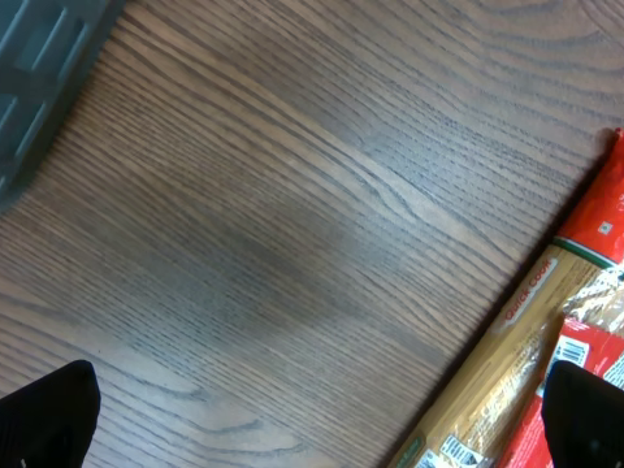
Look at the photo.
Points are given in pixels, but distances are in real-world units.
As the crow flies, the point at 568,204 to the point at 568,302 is 2.3 inches.
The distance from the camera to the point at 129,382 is 9.6 inches.
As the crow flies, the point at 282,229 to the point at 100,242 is 3.9 inches.
